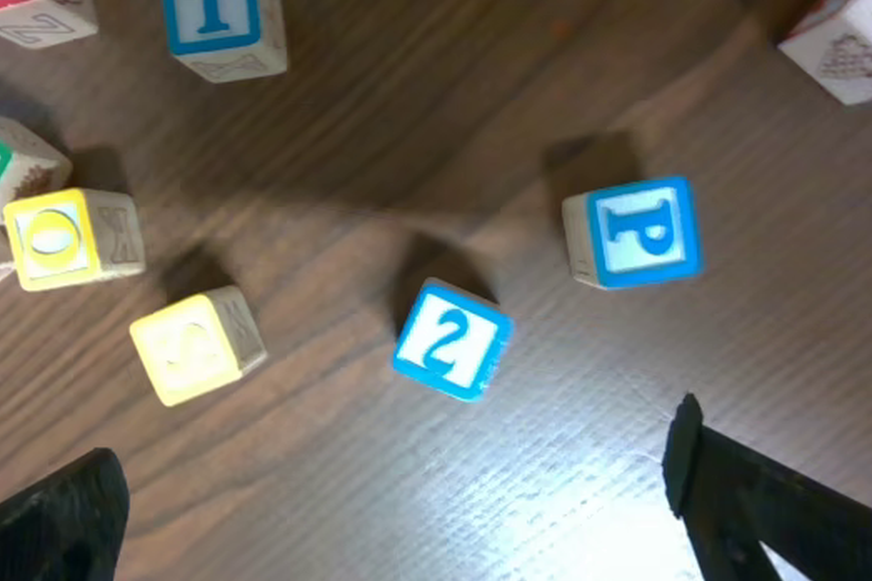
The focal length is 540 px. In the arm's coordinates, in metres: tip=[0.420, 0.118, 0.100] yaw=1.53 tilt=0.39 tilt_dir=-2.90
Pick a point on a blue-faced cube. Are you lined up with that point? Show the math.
Blue-faced cube: at (632, 221)
Where the gripper would land: (417, 390)
Offset right in the image ≈ 0.064 m
Offset up in the image ≈ 0.053 m
Image right, in the arm's axes = (cos(yaw), sin(yaw)) = (cos(1.53), sin(1.53)) = (0.041, 0.999)
Image up, in the arm's axes = (-sin(yaw), cos(yaw)) = (-0.999, 0.041)
Move = offset right * image right + offset up * image up = 0.064 * (0.041, 0.999) + 0.053 * (-0.999, 0.041) = (-0.050, 0.066) m
Goal = tip + move = (0.420, 0.118) + (-0.050, 0.066) = (0.370, 0.184) m
Distance to move = sqrt((-0.050)^2 + 0.066^2) = 0.083 m
Lined up (within 0.02 m)? 0.083 >= 0.02, so no
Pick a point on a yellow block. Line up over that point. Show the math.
Yellow block: at (47, 219)
Where the gripper would land: (417, 390)
Offset right in the image ≈ -0.121 m
Offset up in the image ≈ 0.054 m
Image right, in the arm's axes = (cos(yaw), sin(yaw)) = (cos(1.53), sin(1.53)) = (0.041, 0.999)
Image up, in the arm's axes = (-sin(yaw), cos(yaw)) = (-0.999, 0.041)
Move = offset right * image right + offset up * image up = -0.121 * (0.041, 0.999) + 0.054 * (-0.999, 0.041) = (-0.059, -0.119) m
Goal = tip + move = (0.420, 0.118) + (-0.059, -0.119) = (0.361, -0.001) m
Distance to move = sqrt((-0.059)^2 + (-0.119)^2) = 0.133 m
Lined up already (within 0.02 m)? 0.133 >= 0.02, so no
